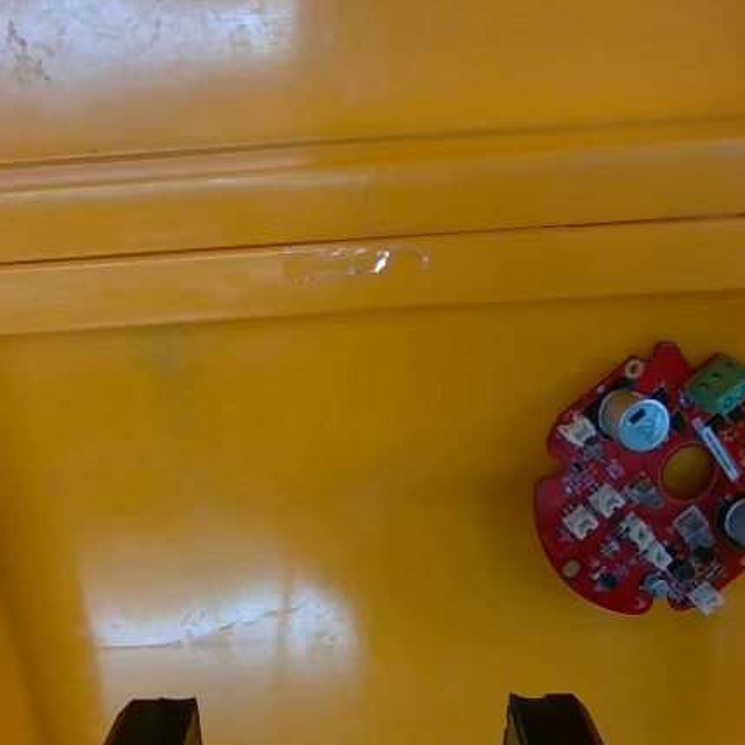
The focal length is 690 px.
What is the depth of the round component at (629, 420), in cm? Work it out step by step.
True size ≈ 2.0 cm
Edge pixels: (600, 411), (668, 432)
Size in pixels = sqrt((668 - 600)^2 + (432 - 411)^2) = 71 px
Depth = focal length * true size / size in pixels = 690 * 2.0 / 71 = 19.4 cm
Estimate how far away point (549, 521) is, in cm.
22.1
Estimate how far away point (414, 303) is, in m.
0.15
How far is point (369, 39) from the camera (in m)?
0.19
